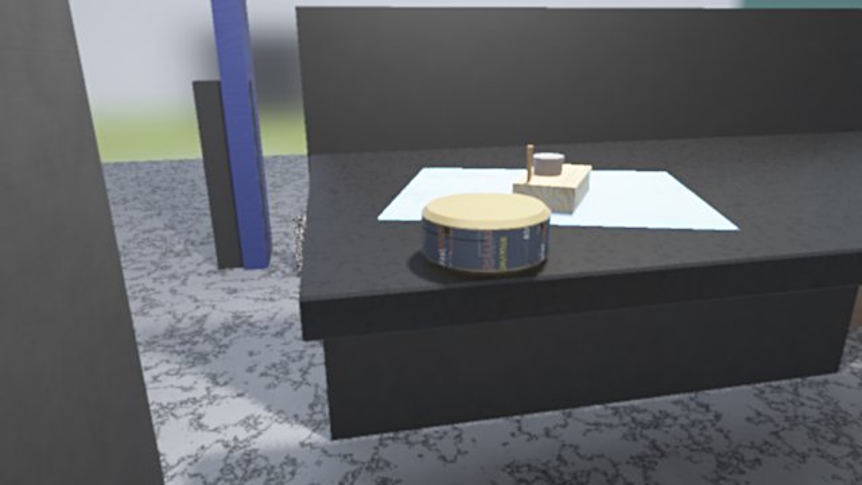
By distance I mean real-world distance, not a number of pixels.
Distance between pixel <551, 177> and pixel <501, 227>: 189 mm
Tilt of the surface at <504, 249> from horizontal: 90°
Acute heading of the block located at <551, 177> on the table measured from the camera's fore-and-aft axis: 23°
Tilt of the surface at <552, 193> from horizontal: 89°
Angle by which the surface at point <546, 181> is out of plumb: 84°
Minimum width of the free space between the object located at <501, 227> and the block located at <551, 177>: 77 mm
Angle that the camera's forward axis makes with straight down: 72°
